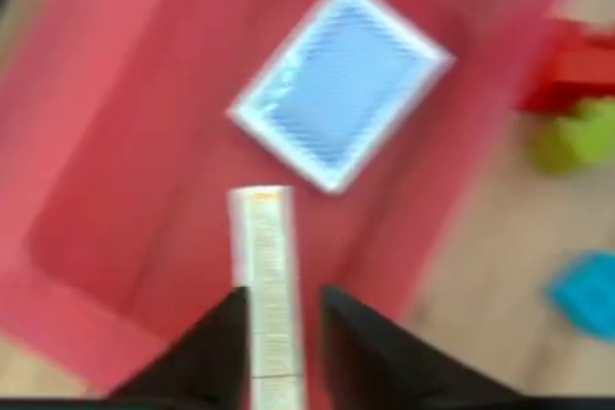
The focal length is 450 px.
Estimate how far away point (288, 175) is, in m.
0.238
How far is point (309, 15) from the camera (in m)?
0.243
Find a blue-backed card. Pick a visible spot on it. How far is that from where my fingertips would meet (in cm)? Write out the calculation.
Where the fingertips would meet: at (286, 302), depth ≈ 11.0 cm
Blue-backed card: at (342, 85), depth ≈ 22.0 cm
Forward = object depth - fingertip depth = 22.0 - 11.0 = 11.0 cm
Right of the fingertips ≈ 3.8 cm
Down from the fingertips ≈ -8.7 cm
Total distance = √(forward² + right² + down²) = √(11.0² + 3.8² + (-8.7)²) = 14.5 cm
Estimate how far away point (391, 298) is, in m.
0.234
